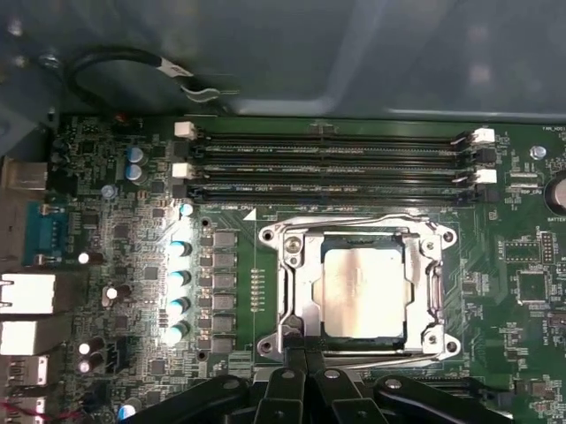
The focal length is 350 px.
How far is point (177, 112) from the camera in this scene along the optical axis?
18.6 centimetres

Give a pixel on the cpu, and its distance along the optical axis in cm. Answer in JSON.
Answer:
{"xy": [364, 291], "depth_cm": 17.4}

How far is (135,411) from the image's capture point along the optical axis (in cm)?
17.0

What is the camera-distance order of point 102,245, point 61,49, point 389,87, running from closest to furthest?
point 61,49 → point 389,87 → point 102,245

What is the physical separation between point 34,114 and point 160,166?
0.200 feet

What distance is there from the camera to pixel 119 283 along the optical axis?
0.18 m

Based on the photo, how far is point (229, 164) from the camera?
0.604ft

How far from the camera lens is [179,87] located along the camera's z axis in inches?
6.38

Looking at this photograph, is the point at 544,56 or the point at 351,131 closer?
the point at 544,56

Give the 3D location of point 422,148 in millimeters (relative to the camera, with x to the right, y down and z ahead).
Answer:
(75, -36, 188)

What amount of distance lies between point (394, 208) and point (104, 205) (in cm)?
15.3

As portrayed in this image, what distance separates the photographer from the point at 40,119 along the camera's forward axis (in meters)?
0.14

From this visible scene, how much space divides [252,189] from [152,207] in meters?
0.05

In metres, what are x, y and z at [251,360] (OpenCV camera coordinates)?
(-0.016, 0.073, 0.177)

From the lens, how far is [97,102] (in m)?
0.15

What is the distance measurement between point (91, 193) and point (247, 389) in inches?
5.31

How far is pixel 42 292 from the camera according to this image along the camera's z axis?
0.486 feet

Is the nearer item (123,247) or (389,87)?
(389,87)
